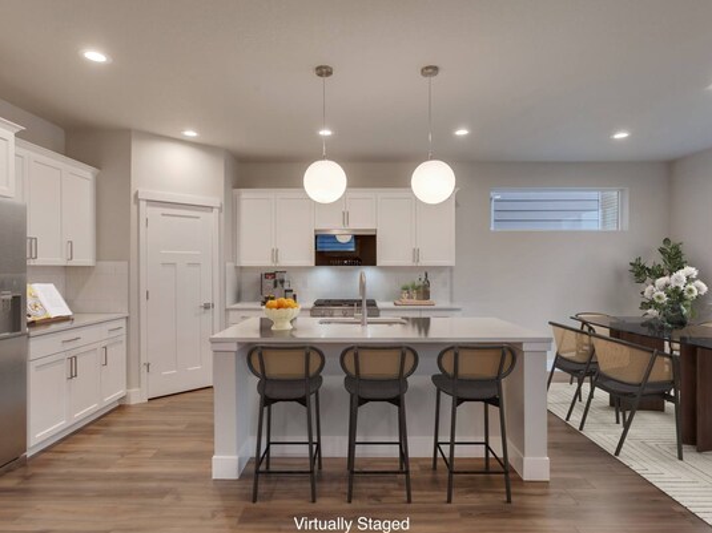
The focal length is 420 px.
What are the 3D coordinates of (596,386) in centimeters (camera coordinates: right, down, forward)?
(198, 99, 349)

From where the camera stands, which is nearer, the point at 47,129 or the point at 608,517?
the point at 608,517

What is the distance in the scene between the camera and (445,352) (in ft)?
8.29

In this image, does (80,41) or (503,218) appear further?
(503,218)

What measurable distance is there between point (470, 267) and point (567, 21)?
3661mm

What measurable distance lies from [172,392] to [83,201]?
2215mm

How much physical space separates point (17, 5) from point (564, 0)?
3.03m

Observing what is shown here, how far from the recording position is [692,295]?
12.7 feet

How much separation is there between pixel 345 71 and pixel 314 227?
2.52 meters

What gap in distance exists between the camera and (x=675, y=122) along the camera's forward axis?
4.33m

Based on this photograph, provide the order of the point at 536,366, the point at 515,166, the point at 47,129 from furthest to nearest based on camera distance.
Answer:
1. the point at 515,166
2. the point at 47,129
3. the point at 536,366

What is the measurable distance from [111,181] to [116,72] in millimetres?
1614

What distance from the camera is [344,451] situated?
313 cm

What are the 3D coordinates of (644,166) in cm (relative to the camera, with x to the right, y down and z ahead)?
(398, -137, 591)

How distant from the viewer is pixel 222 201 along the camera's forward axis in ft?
17.0

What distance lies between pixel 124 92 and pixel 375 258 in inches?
126

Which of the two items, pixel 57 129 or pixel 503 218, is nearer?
pixel 57 129

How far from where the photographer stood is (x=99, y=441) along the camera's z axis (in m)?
3.41

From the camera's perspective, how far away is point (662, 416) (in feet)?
13.0

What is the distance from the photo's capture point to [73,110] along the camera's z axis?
3.94m

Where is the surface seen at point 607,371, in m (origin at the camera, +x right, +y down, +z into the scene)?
(2.03, 0.85, 3.43)

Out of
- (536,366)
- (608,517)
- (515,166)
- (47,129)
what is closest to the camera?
(608,517)

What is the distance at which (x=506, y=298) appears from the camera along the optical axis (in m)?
5.87
